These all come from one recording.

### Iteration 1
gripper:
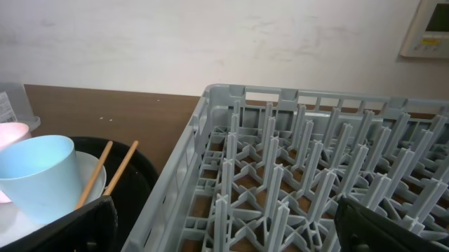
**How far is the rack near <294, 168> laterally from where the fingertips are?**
Right by 11.3 centimetres.


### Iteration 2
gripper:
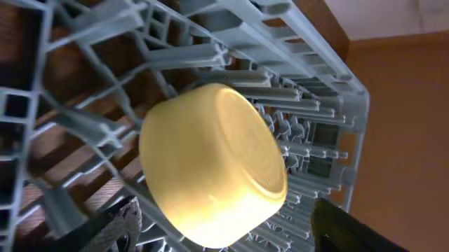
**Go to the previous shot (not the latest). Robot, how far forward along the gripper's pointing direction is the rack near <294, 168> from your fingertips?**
22.9 centimetres.

